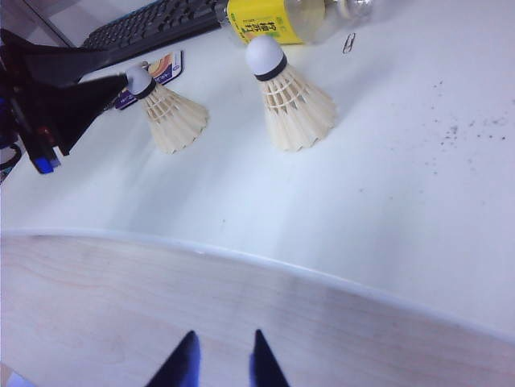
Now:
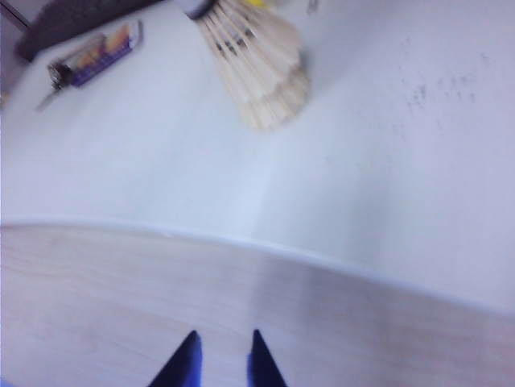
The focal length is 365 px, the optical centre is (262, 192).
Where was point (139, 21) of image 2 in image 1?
[182, 51]
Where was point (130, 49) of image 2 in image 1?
[173, 77]
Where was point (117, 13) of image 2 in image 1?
[161, 43]
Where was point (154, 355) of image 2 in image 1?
hidden
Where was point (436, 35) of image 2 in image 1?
[467, 78]
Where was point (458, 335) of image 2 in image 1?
[483, 368]
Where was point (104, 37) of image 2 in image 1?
[147, 65]
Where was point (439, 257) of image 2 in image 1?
[468, 289]
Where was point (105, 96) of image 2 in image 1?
[146, 119]
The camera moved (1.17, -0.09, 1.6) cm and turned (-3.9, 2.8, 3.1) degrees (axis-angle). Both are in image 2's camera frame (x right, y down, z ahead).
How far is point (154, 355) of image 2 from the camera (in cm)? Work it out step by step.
Match in image 1: hidden, so can't triangulate
Depth ≈ 29.6 cm
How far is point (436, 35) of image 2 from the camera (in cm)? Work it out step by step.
Match in image 1: (467, 78)
Lens distortion: small
Without the rotation = (467, 78) rotated by (3.9, -2.8, -3.1) degrees = (442, 43)
Disparity in y = 43 - 35 = 8 px, too small to triangulate
Depth ≈ 23.9 cm
